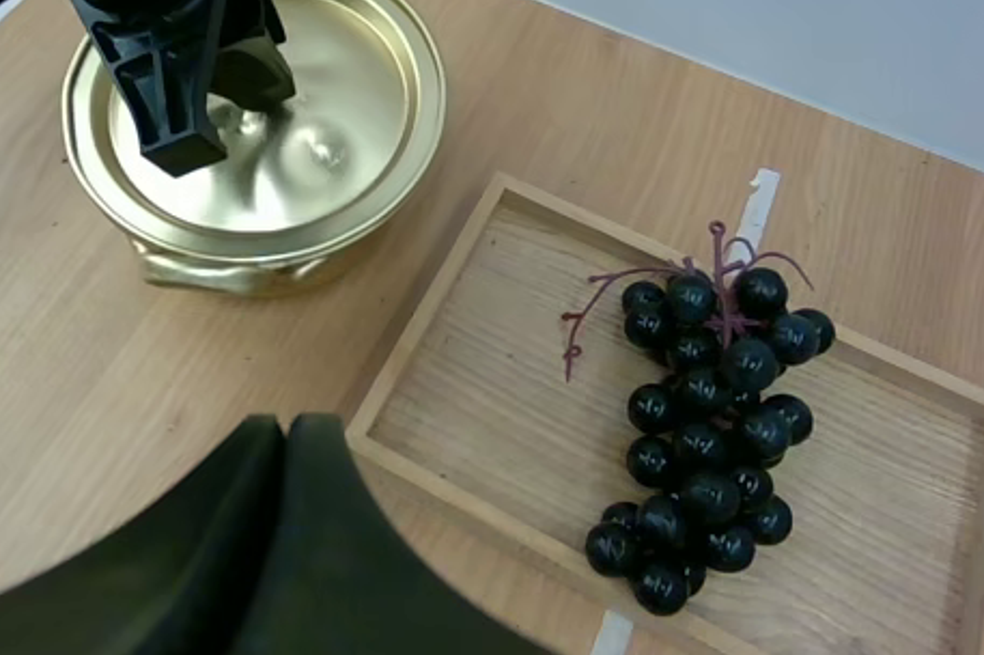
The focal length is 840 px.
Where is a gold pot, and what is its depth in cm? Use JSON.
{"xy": [272, 220], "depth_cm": 35.1}
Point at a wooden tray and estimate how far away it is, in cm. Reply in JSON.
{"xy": [868, 623], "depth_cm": 33.2}
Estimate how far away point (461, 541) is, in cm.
35.2
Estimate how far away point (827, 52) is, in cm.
45.3
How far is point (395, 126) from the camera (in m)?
0.38
